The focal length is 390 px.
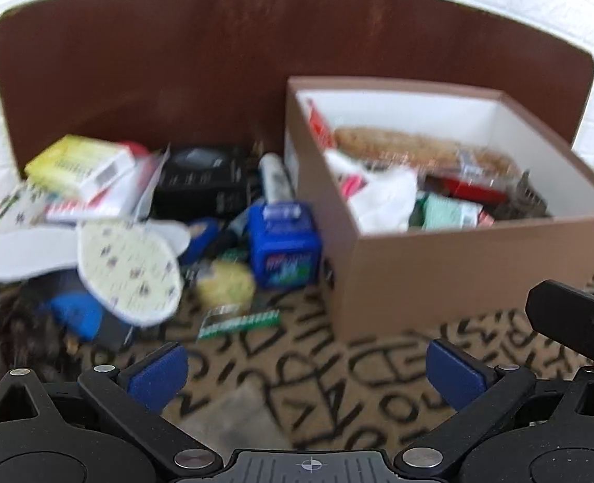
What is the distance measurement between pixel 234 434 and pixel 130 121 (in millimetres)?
357

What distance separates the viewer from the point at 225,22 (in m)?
0.37

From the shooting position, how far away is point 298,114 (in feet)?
1.19

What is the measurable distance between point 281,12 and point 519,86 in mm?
355

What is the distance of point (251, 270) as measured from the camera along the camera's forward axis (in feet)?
1.08

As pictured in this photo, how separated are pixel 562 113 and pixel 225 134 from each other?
53.2 centimetres

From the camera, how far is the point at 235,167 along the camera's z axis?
1.337 ft

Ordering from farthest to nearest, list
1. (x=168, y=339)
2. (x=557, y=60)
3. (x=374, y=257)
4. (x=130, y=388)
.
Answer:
1. (x=557, y=60)
2. (x=168, y=339)
3. (x=374, y=257)
4. (x=130, y=388)

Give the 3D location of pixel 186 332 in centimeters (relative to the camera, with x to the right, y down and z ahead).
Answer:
(-8.8, 7.2, 29.6)

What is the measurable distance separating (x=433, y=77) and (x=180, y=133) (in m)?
0.32

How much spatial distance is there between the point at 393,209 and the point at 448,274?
86 millimetres

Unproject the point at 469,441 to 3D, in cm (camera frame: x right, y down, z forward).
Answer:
(3.3, 3.8, 6.2)

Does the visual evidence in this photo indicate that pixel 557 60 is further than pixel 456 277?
Yes

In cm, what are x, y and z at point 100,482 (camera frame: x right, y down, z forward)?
(-3.3, 3.9, 4.9)

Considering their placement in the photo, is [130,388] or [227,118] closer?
[130,388]

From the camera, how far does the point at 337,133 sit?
404 mm

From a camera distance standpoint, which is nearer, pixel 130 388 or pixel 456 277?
pixel 130 388

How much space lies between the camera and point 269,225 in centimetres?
32.2

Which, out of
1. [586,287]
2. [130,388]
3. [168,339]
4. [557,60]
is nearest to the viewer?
[130,388]

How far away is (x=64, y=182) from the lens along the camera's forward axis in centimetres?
31.4

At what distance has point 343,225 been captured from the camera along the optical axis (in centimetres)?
25.3

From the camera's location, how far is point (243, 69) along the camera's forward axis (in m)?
0.40

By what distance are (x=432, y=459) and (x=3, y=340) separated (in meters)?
0.32
